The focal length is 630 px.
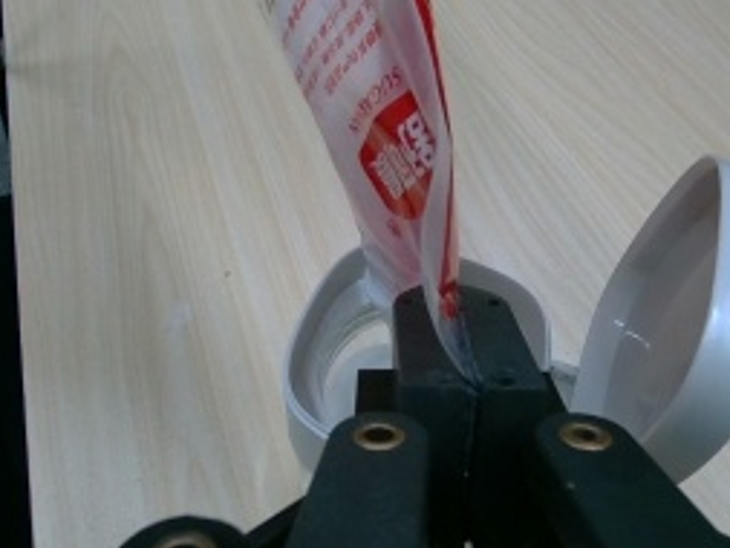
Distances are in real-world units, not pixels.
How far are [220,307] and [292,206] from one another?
7.5 centimetres

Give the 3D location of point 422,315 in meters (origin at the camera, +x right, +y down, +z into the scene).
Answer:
(0.010, 0.007, 0.111)

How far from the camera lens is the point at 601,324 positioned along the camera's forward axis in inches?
7.08

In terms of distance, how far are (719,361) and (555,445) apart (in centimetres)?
4.5

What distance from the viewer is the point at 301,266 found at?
329 millimetres

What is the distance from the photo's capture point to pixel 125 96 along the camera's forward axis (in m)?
0.406

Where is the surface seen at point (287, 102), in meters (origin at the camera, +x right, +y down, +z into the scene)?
(-0.049, -0.109, 0.407)

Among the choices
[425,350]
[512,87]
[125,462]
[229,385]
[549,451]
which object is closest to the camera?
[549,451]

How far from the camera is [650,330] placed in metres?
0.163

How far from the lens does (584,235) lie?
0.349 meters

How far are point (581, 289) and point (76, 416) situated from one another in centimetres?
25.2

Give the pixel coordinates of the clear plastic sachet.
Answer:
[396,125]

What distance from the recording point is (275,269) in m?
0.329

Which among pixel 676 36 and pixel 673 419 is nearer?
pixel 673 419

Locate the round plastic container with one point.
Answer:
(350, 344)

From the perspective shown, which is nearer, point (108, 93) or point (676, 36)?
point (108, 93)

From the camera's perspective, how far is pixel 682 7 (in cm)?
49.2

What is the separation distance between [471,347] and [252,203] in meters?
0.279

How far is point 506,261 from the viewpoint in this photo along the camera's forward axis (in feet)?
1.098
